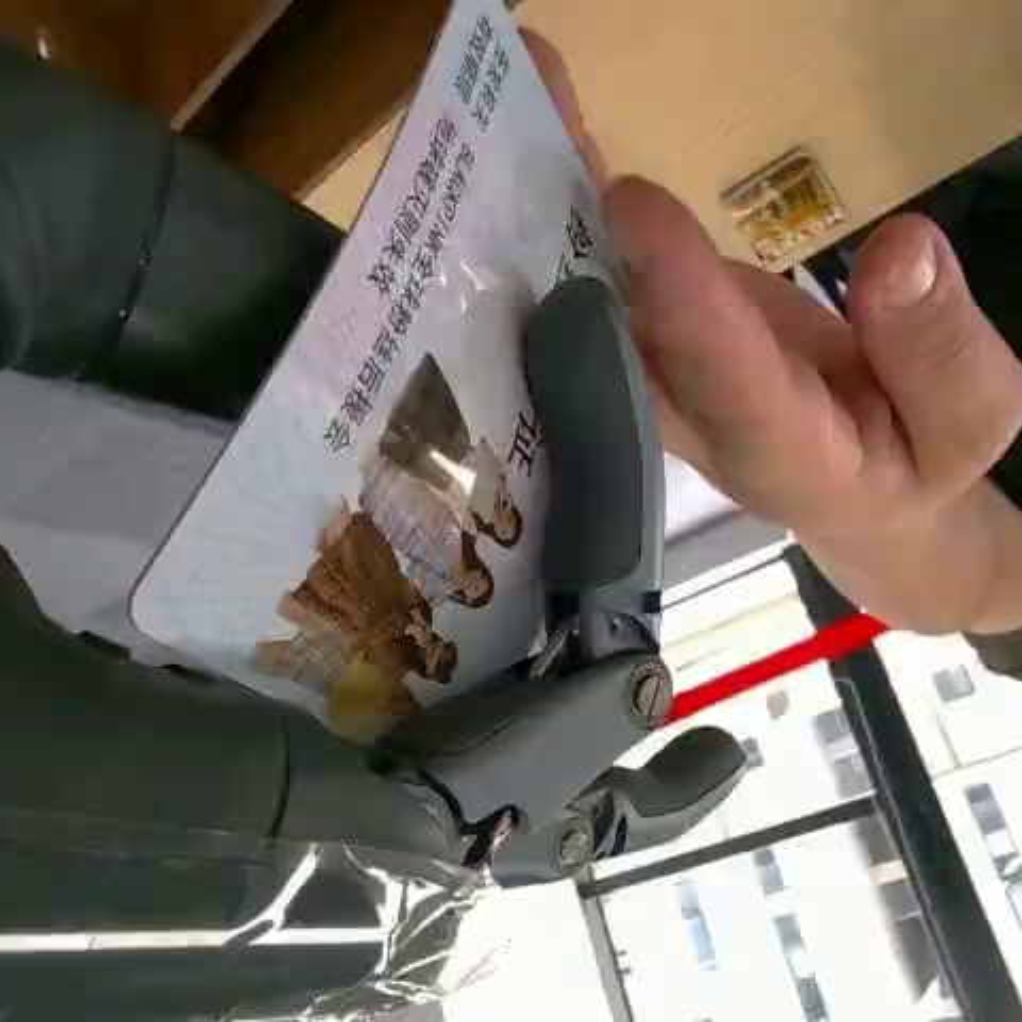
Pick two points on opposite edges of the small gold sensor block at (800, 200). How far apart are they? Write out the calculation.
Physical size ≈ 5.7 cm
Edges: (745, 235), (831, 181)
Apparent size = sqrt((831 - 745)^2 + (235 - 181)^2) = 102 px
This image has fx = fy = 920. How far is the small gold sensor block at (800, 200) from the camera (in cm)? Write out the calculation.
Distance = focal length * physical size / apparent size = 920 * 5.7 / 102 = 51.4 cm
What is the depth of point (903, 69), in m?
0.465
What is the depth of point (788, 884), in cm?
326.6
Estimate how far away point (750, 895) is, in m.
3.319
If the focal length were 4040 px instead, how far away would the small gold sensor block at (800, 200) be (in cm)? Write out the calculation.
Distance = focal length * physical size / apparent size = 4040 * 5.7 / 102 = 225.8 cm
